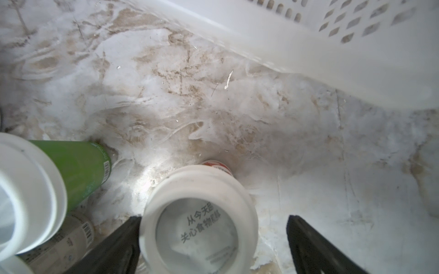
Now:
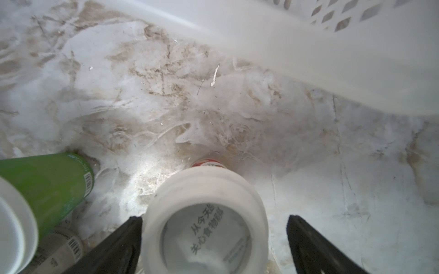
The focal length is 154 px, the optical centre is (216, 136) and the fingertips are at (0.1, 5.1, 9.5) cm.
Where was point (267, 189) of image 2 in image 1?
[272, 189]
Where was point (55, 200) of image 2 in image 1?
[80, 181]
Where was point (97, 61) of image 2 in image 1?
[125, 62]
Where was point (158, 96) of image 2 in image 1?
[175, 96]
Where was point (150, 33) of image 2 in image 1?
[173, 39]
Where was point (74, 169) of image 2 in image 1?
[96, 156]
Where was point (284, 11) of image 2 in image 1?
[295, 24]
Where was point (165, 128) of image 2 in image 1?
[180, 125]
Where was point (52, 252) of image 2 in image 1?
[69, 232]
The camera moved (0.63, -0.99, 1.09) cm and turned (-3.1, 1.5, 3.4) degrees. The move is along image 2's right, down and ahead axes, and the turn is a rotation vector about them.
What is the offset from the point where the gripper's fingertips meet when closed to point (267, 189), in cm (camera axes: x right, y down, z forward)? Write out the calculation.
Same point in image 1: (272, 189)
Lens distortion: small
Corrected for the turn = (272, 189) rotated by (3.1, -1.5, -3.4) degrees = (269, 176)
Parallax in y = 176 - 189 = -13 px
Pixels from centre = 176 - 136 = 40 px
Depth = (focal length * move down - pixels from centre * move ahead) / parallax = (154 * (-0.99) - 40 * 1.09) / (-13) = (-152.46 - 43.6) / (-13) = -196.06 / (-13) = 15.1 cm
Right of the camera ~ 5.1 cm
Down from the camera ~ 4.8 cm
Offset = (right, down, depth) - fingertips = (5.1, 4.8, 15.1) - (0.1, 5.1, 9.5) = (5.0, -0.3, 5.6) cm
Would closing now pinch that exact spot? no
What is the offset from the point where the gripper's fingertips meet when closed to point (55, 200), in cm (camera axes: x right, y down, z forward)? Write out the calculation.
Same point in image 1: (80, 181)
Lens distortion: small
Corrected for the turn = (80, 181) rotated by (3.1, -1.5, -3.4) degrees = (78, 181)
Parallax in x = 78 - 55 = 23 px
Pixels from centre = 78 - 216 = -138 px
Depth = (focal length * move right - pixels from centre * move ahead) / parallax = (154 * 0.63 - (-138) * 1.09) / 23 = (97.02 - (-150.42)) / 23 = 247.44 / 23 = 10.8 cm
Right of the camera ~ -11.3 cm
Down from the camera ~ 4.2 cm
Offset = (right, down, depth) - fingertips = (-11.3, 4.2, 10.8) - (0.1, 5.1, 9.5) = (-11.4, -0.9, 1.3) cm
Would closing now pinch that exact spot? no
